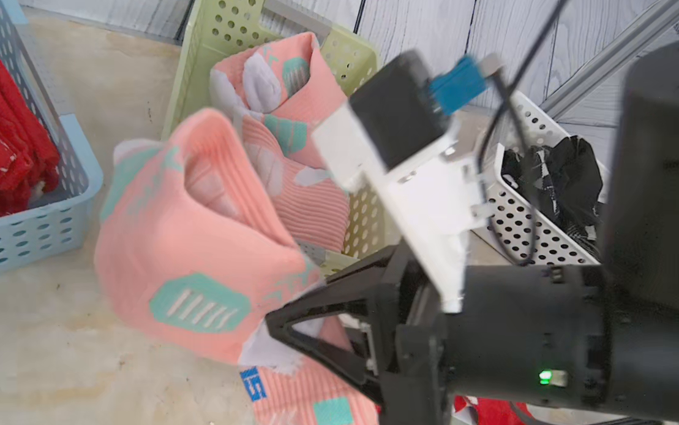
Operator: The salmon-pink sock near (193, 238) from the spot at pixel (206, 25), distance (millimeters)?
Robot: ~356 mm
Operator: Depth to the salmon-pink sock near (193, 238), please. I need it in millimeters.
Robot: ~173 mm
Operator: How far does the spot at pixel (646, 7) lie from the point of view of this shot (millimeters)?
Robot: ~751 mm
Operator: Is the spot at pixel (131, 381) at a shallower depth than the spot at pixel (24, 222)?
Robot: No
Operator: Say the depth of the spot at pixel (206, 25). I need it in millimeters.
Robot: ~458 mm
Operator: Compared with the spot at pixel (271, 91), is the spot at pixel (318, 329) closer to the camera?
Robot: Yes
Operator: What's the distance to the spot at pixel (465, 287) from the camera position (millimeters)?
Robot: ~170 mm
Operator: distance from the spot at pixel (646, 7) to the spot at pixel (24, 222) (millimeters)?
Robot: ~887 mm
